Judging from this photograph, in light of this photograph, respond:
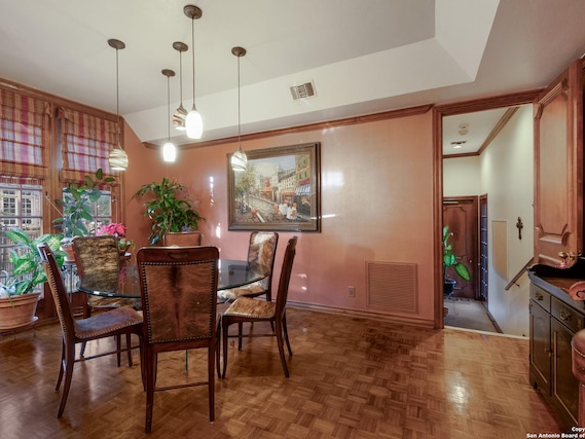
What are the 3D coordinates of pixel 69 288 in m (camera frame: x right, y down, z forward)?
(-2.77, 0.85, 3.48)

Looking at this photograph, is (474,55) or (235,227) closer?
(474,55)

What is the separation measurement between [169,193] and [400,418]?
3.92 meters

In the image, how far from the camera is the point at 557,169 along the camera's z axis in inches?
87.3

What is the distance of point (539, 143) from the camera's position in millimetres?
2544

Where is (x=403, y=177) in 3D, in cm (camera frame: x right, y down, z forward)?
(128, -49, 334)

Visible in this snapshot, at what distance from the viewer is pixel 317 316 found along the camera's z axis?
358 cm

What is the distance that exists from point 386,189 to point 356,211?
17.2 inches

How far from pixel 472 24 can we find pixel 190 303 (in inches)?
102

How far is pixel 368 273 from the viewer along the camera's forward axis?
3.51m

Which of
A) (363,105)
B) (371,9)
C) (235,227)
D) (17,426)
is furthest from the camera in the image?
(235,227)

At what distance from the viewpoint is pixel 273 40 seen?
8.29 feet

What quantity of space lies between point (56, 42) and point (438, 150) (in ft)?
12.6

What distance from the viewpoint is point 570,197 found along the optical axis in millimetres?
2008

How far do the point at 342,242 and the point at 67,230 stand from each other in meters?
3.34

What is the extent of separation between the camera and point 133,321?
200 centimetres

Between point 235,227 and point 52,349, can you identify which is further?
point 235,227

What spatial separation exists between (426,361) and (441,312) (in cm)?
93

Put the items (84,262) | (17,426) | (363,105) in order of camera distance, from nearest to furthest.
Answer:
(17,426), (84,262), (363,105)

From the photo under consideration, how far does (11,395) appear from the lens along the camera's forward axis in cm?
195

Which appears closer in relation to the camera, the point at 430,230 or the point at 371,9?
the point at 371,9

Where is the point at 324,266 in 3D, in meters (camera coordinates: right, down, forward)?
(0.41, 0.62, 3.78)

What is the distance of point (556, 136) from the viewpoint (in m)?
2.23
